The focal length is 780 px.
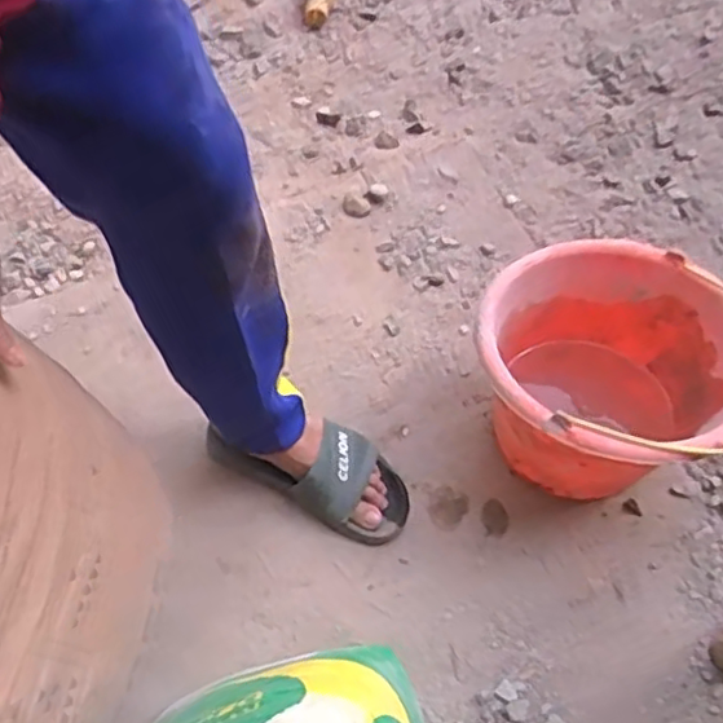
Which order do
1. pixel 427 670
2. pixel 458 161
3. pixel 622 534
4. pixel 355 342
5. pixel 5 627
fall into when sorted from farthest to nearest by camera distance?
pixel 458 161
pixel 355 342
pixel 622 534
pixel 427 670
pixel 5 627

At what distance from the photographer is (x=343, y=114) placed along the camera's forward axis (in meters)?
1.343

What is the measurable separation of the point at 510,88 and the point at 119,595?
107.2 cm

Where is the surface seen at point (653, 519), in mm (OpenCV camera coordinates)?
(339, 190, 954)

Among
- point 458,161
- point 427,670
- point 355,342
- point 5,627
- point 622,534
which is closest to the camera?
point 5,627

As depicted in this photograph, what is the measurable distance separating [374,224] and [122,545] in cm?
69.1

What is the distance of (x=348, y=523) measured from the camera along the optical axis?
0.912 metres

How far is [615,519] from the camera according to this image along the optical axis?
953 mm

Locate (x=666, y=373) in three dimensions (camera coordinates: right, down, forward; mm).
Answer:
(355, 20, 982)

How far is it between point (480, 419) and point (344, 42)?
787 mm

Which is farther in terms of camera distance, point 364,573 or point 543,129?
point 543,129

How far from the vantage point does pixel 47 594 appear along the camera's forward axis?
1.834ft

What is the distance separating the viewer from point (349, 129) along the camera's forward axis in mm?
1323

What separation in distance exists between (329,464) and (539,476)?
0.247m

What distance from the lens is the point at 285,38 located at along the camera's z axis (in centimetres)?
145.2

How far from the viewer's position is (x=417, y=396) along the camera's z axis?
3.390 ft

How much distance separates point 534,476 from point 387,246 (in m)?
0.417

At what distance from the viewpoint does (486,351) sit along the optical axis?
0.854 meters

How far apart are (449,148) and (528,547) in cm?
65.6

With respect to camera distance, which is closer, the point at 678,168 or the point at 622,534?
the point at 622,534

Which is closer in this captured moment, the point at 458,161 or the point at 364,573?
the point at 364,573

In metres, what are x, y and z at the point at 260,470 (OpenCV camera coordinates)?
(-0.122, 0.131, 0.914)

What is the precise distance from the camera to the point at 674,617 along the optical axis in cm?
89.3
